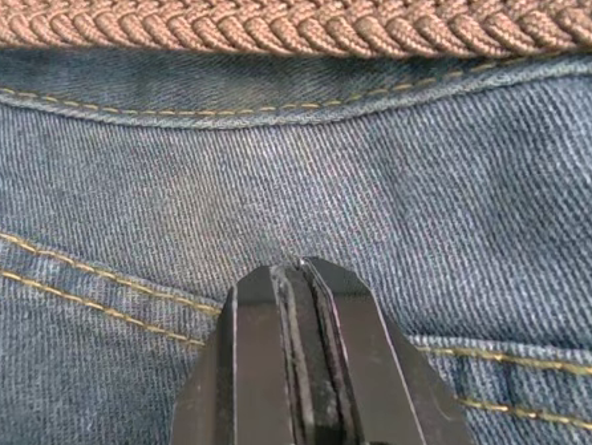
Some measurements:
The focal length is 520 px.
What's the z-distance of the spot at pixel (228, 65) from the camera (m)?
Answer: 0.107 metres
What's the z-distance of the spot at pixel (572, 207) from the camera (m)?
Answer: 0.085 metres
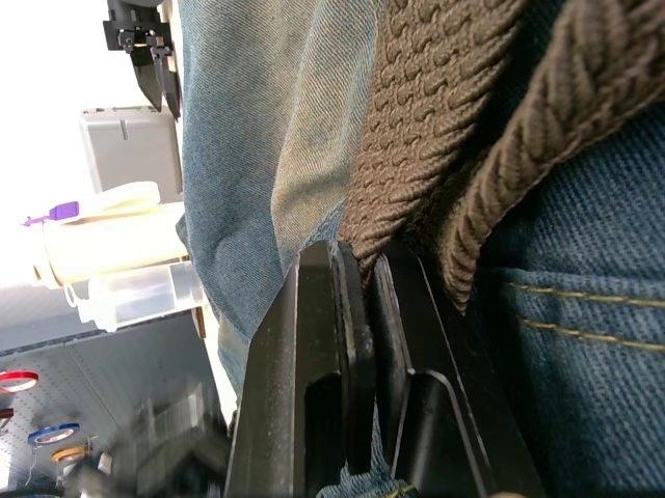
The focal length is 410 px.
What's the z-distance of the belt seen at (436, 114) from the camera (m)?
Answer: 0.068 metres
What's the z-distance of the spot at pixel (579, 166) from the camera (m)?
Answer: 0.066 metres
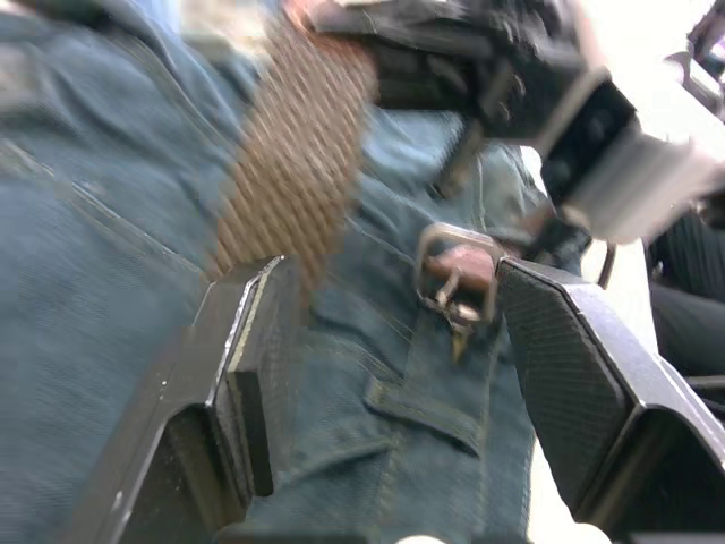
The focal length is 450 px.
What's the z-distance of the spot at pixel (238, 507) from the camera (m)?
Answer: 0.064 metres
What's the z-distance of the spot at pixel (65, 220) from the camera (m)?
Answer: 0.196 metres
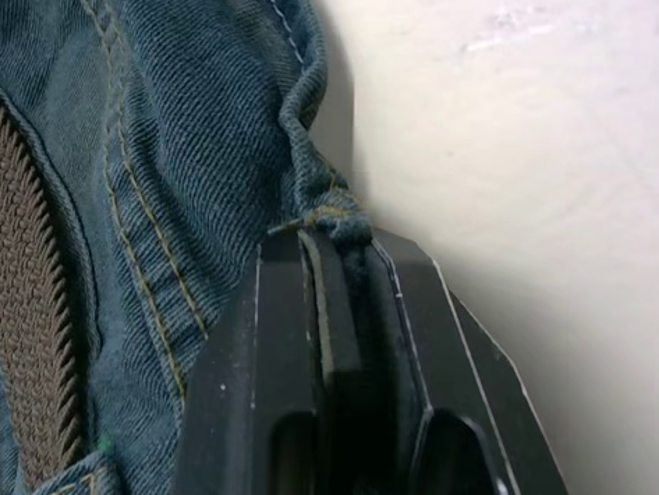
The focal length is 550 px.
What's the z-distance of the spot at pixel (215, 89) from the camera (m)?
Answer: 0.098 metres
What's the z-distance of the spot at pixel (279, 179) from the camera (m)?
Answer: 0.095 metres
